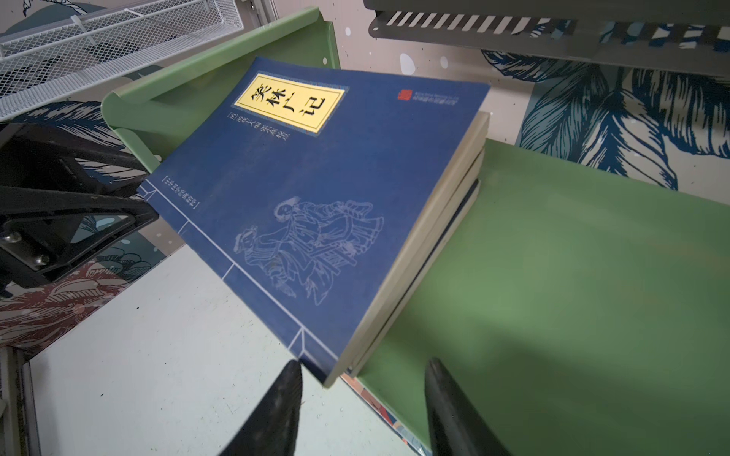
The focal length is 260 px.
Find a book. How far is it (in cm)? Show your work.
Position in the image: (318, 190)
Edge pixels: (235, 293), (429, 78)
Apparent size = sqrt((429 - 235)^2 + (293 - 78)^2) = 290 px
True size: about 13.7 cm
Distance from the camera = focal length * true size / apparent size = 260 * 13.7 / 290 = 12.3 cm
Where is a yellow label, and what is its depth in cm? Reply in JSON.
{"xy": [297, 103], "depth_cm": 16.6}
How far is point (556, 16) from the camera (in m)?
0.166
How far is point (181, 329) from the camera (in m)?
0.452
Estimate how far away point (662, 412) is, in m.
0.099
